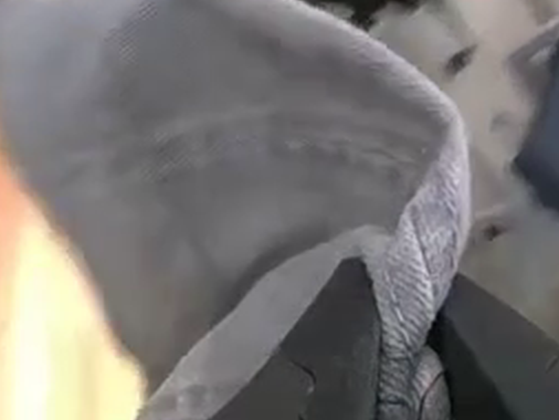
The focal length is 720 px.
the point at (27, 231)/the point at (546, 368) closer to camera: the point at (546, 368)
the point at (32, 401) to the point at (436, 38) straight line: 78.5 inches
the point at (436, 38) z-depth: 88.1 inches
distance camera to the point at (471, 107): 85.2 inches
depth of the point at (434, 45): 87.1 inches
camera range to the point at (32, 401): 19.0 inches
the point at (85, 299) range from camera: 20.8 inches
